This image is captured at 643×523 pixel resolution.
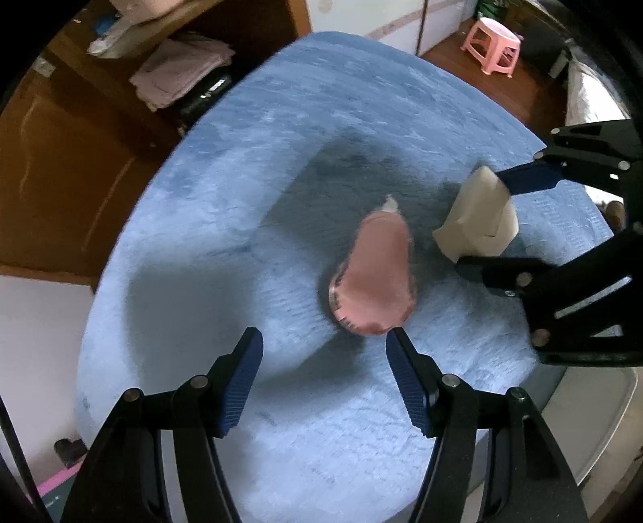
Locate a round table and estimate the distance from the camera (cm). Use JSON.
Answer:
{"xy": [301, 442], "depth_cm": 14.0}

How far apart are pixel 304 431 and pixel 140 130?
3.634 ft

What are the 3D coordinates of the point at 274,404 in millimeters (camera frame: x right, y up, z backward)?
(-32, -90, -145)

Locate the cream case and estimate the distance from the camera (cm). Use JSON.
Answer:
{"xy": [478, 221], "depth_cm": 10.8}

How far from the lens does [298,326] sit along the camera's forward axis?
14.8cm

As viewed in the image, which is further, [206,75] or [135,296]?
[206,75]

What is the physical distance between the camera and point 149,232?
16.8cm

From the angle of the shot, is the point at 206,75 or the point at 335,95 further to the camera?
the point at 206,75

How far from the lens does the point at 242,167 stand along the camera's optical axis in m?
0.163

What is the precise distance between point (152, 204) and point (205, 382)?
0.565 ft

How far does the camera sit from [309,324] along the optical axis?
148 millimetres

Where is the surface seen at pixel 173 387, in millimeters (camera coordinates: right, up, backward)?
(-118, -93, -154)

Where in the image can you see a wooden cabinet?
(60, 161)

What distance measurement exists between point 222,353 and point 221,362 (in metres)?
0.076

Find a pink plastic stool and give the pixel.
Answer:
[492,44]

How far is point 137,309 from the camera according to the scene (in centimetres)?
16.3

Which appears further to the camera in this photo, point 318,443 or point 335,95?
point 335,95

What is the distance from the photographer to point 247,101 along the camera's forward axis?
170mm

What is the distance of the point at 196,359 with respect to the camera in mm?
154

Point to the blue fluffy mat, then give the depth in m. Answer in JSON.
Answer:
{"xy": [224, 225], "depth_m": 0.160}

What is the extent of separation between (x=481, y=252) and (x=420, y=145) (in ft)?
0.299

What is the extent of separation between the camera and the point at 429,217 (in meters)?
0.146
